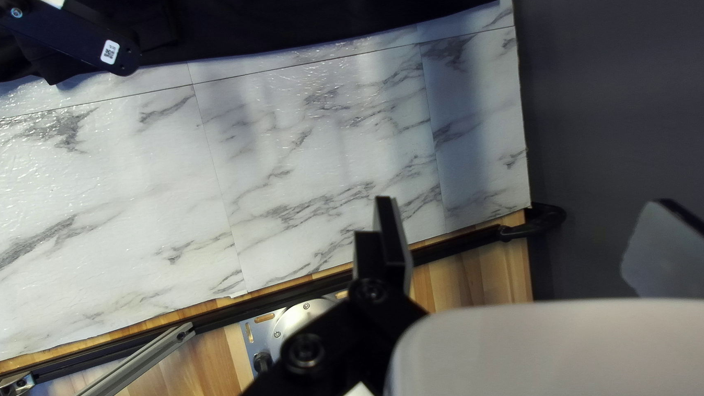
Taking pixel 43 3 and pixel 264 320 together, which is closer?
pixel 43 3

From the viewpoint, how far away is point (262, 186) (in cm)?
56.0

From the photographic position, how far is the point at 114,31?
1.038ft

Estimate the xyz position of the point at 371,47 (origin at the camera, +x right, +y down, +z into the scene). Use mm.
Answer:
(25, -199, 578)

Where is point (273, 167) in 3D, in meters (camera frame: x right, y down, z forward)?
(-0.103, -0.040, 0.560)

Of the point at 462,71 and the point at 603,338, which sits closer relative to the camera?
the point at 603,338

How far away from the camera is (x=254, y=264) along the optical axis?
1.879 ft

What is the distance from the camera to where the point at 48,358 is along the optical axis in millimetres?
506

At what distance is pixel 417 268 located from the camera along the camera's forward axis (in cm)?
65.6

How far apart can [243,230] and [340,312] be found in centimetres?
47.5

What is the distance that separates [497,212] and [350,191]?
24.4 cm

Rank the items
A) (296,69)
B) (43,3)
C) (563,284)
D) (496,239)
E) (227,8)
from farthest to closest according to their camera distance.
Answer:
(563,284)
(496,239)
(296,69)
(227,8)
(43,3)

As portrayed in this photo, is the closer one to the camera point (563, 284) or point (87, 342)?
point (87, 342)

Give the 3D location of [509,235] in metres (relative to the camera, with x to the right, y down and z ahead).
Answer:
(0.239, 0.057, 0.669)

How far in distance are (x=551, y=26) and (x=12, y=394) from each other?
32.61 inches

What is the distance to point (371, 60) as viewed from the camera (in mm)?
581

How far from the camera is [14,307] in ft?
1.596

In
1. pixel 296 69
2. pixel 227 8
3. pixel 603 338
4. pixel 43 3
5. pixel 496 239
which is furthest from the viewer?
pixel 496 239

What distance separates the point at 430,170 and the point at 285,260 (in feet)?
0.803

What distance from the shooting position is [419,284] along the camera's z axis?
0.664 metres

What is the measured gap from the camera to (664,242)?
0.137m

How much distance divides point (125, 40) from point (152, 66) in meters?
0.188

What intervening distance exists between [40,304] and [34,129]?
0.673 feet
